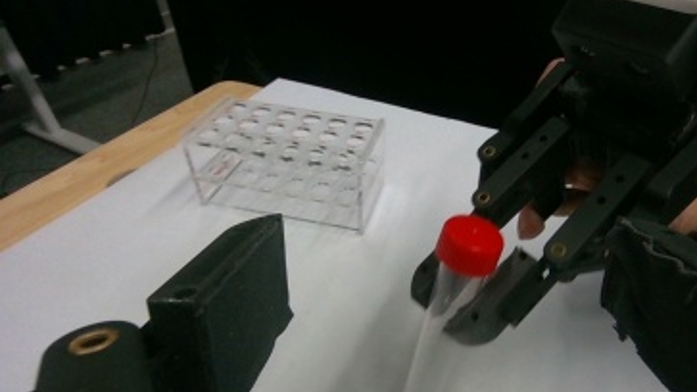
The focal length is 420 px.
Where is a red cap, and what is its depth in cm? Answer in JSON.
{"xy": [471, 239], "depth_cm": 13.5}
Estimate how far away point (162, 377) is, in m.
0.069
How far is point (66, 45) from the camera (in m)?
1.862
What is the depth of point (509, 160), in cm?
17.1
